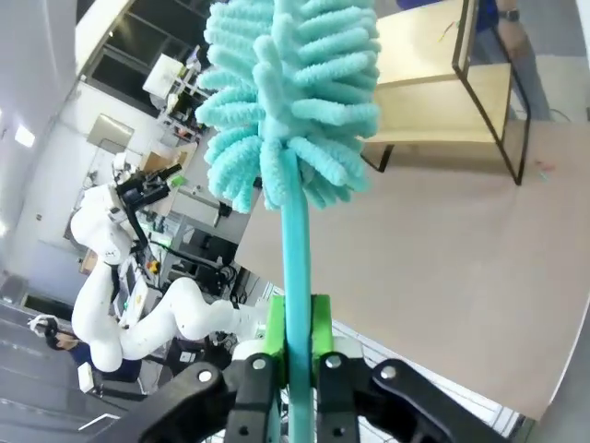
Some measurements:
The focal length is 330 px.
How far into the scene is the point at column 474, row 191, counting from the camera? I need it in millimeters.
Around 673 millimeters.
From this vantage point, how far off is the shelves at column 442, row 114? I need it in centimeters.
Roughly 60.9 centimeters.
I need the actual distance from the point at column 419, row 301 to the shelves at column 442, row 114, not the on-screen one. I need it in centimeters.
That's roughly 40.2 centimeters.
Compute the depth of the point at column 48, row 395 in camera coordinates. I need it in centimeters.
The point at column 48, row 395 sits about 270.8 centimeters away.
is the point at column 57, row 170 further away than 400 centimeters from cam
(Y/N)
Y
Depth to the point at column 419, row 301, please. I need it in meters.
Depth: 0.693 meters.
